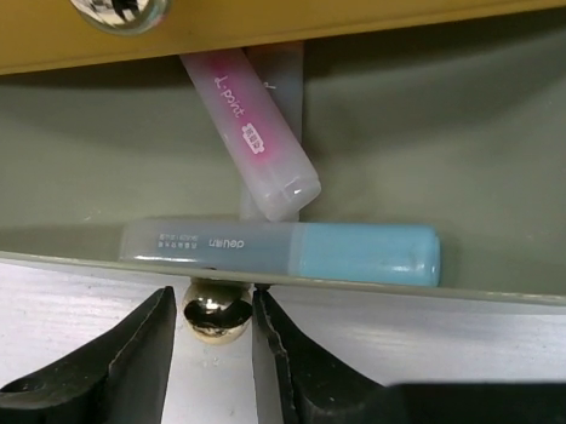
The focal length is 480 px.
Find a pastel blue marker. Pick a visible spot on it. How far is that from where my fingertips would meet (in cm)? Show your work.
Where the fingertips would meet: pixel (211, 302), depth ≈ 14.9 cm
Pastel blue marker: pixel (303, 252), depth ≈ 15.8 cm
Forward = object depth - fingertip depth = 15.8 - 14.9 = 0.9 cm
Right of the fingertips ≈ 3.0 cm
Down from the fingertips ≈ -1.6 cm
Distance = √(forward² + right² + down²) = √(0.9² + 3.0² + (-1.6)²) = 3.5 cm
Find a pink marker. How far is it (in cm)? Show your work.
Position in the image: (250, 135)
Edges: (225, 142), (281, 113)
Apparent size = √((281 - 225)² + (142 - 113)²) = 63 px
True size ≈ 2.3 cm
Depth = focal length × true size / apparent size = 480 × 2.3 / 63 = 17.5 cm
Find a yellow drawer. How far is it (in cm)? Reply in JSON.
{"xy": [327, 0], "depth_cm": 10.0}
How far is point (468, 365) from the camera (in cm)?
17.7
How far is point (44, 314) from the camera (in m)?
0.253
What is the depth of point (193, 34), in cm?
11.7
